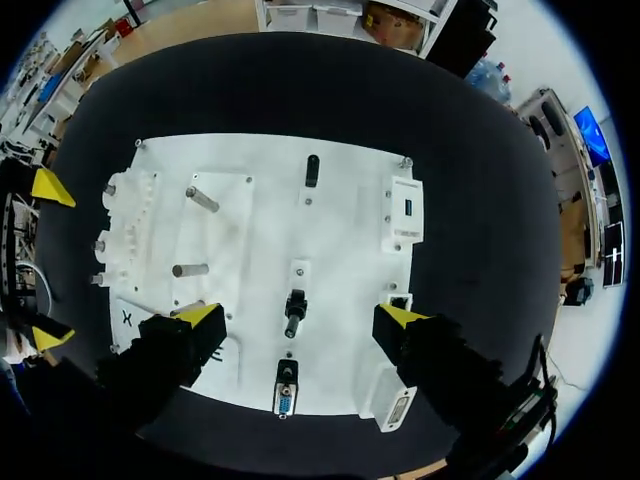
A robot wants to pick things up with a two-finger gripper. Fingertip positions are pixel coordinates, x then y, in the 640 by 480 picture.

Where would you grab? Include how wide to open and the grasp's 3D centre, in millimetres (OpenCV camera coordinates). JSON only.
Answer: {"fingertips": [[268, 305], [324, 308]], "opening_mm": 34, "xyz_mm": [-8, 45, 124]}

